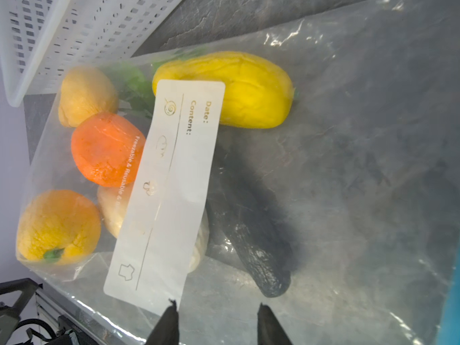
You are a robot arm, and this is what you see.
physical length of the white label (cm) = 14.2
